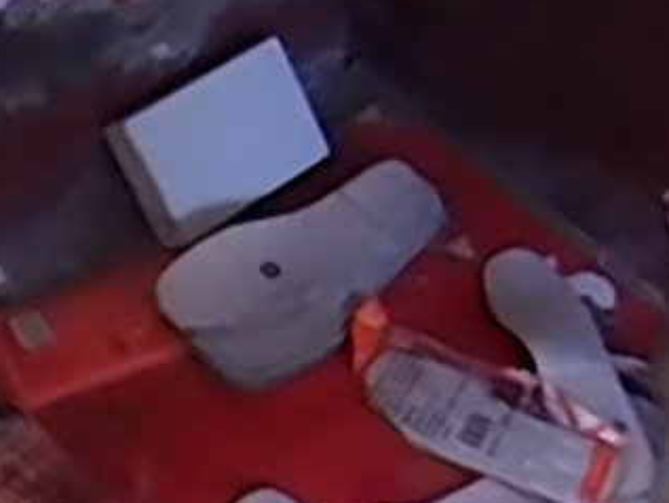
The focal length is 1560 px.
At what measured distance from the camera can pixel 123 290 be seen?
1.118 meters

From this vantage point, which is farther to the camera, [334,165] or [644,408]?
[334,165]

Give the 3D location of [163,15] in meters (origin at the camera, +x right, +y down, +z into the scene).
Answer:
(-0.124, -0.171, 1.129)

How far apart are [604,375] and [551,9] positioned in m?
0.264

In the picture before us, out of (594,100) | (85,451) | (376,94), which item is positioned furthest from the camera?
(376,94)

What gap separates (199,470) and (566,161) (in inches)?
14.71

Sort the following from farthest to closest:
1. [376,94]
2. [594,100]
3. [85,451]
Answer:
[376,94], [594,100], [85,451]

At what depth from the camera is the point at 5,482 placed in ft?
3.278

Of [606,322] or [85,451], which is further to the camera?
[606,322]

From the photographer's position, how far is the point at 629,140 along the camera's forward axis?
113.2cm

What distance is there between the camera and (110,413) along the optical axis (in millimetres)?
1049

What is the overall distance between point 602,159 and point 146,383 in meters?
0.375

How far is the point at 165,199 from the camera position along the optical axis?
115.3cm

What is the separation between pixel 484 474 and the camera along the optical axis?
105.8 cm

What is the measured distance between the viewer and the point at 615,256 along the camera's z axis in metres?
1.194

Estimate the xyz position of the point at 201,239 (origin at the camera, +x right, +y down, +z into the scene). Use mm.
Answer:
(-96, -8, 1122)

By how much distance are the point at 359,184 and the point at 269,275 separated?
10.6 centimetres

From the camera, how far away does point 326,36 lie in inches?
50.20

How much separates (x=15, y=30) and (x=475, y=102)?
380 mm

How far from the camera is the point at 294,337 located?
3.647 feet

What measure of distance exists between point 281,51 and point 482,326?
0.266m

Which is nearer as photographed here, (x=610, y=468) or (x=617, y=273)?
(x=610, y=468)

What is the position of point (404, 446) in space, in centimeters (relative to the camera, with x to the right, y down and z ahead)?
(4.7, 13.3, 106.6)
